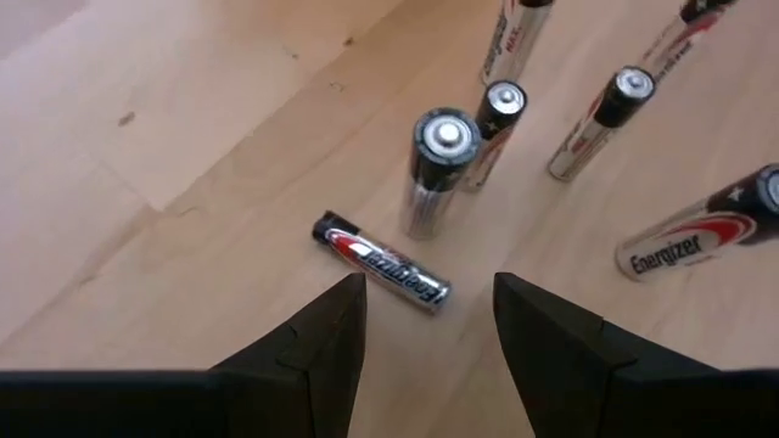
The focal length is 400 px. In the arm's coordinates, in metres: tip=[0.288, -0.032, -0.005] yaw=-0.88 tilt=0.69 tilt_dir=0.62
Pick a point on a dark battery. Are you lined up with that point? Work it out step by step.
Dark battery: pixel (504, 99)
Spot straight below the gripper: (429, 291)
Error right in the picture ~ 0.013 m
Error up in the picture ~ 0.038 m
Picture right, in the arm's axes = (cos(yaw), sin(yaw)) = (cos(-0.88), sin(-0.88)) = (0.637, -0.771)
Picture up, in the arm's axes = (-sin(yaw), cos(yaw)) = (0.771, 0.637)
Move = error right * picture right + error up * picture up = 0.013 * (0.637, -0.771) + 0.038 * (0.771, 0.637) = (0.038, 0.014) m
Goal = tip + move = (0.288, -0.032) + (0.038, 0.014) = (0.326, -0.018) m
Distance to move = sqrt(0.038**2 + 0.014**2) = 0.040 m
Lined up (within 0.02 m)? 0.040 >= 0.02, so no
